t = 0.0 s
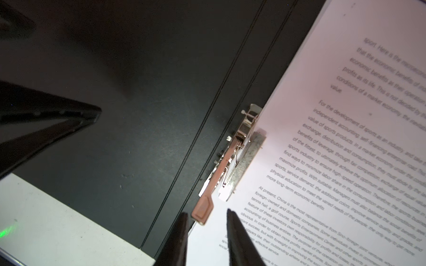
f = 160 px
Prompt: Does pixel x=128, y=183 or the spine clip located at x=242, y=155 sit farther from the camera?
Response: Pixel x=128, y=183.

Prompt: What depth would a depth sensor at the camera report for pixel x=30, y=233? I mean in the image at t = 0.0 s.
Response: ~21.0 centimetres.

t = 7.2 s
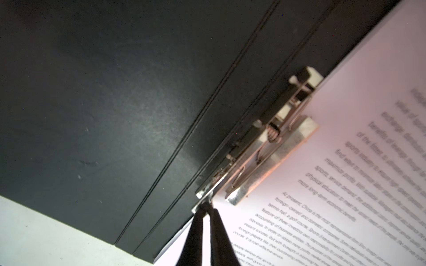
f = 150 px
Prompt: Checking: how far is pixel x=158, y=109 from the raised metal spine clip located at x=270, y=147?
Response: ~6.6 centimetres.

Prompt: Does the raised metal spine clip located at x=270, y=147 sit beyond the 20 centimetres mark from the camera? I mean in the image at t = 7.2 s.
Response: No.

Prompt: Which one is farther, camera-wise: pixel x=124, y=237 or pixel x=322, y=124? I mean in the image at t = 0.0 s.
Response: Pixel x=124, y=237.

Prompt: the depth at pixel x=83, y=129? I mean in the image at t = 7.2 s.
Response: ~9.2 centimetres.

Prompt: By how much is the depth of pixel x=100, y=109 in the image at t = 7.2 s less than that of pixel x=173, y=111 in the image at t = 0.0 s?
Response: 5.6 centimetres.

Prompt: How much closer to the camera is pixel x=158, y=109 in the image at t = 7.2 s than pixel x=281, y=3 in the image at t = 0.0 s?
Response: 3.1 centimetres.

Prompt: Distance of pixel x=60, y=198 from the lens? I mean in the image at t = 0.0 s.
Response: ~18.4 centimetres.

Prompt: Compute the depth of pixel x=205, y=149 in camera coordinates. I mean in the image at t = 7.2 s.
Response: ~9.2 centimetres.

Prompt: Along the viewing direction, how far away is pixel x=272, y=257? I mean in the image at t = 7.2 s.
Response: ~13.1 centimetres.

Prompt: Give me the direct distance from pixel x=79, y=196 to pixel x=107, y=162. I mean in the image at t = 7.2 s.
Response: ~4.7 centimetres.

